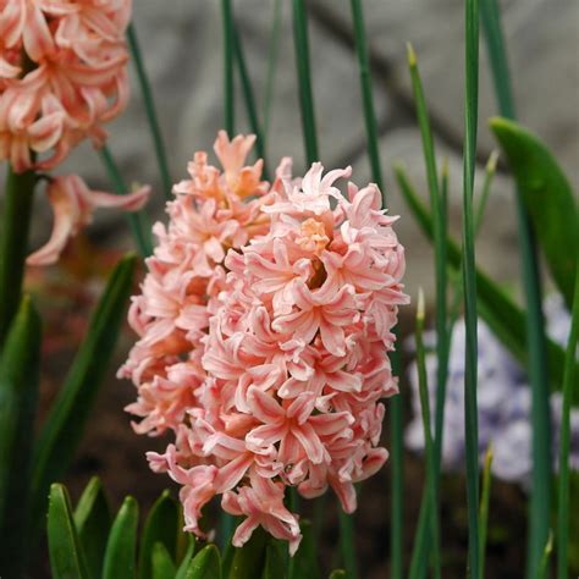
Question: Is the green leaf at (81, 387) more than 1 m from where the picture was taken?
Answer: no

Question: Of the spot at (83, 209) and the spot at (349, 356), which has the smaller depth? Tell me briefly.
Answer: I'd say the spot at (349, 356).

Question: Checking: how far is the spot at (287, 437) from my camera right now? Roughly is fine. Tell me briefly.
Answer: The camera is 0.56 m from the spot at (287, 437).

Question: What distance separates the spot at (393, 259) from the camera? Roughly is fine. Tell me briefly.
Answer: The spot at (393, 259) sits about 0.57 m away.

